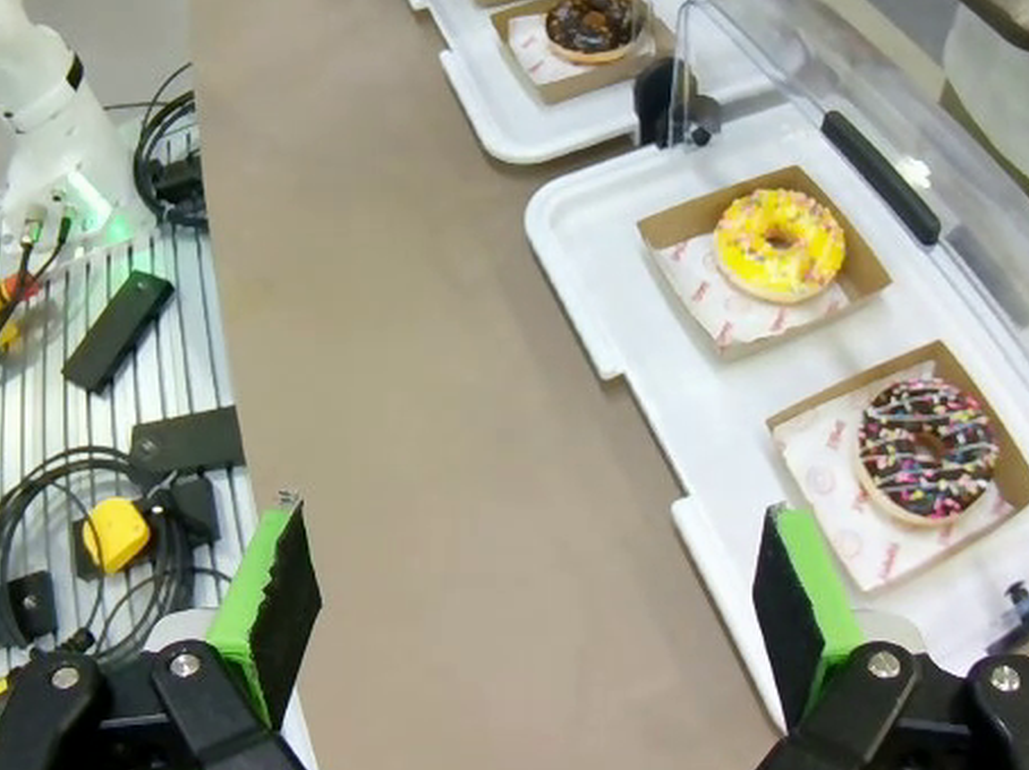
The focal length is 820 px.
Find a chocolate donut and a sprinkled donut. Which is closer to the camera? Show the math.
Chocolate donut: at (590, 28), depth ≈ 75.1 cm
Sprinkled donut: at (928, 435), depth ≈ 45.2 cm
Compare the depths: 45.2 < 75.1
Answer: sprinkled donut
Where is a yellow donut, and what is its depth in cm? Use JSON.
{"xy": [776, 238], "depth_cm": 57.3}
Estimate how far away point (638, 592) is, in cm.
47.0
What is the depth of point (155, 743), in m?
0.097
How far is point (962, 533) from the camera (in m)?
0.438
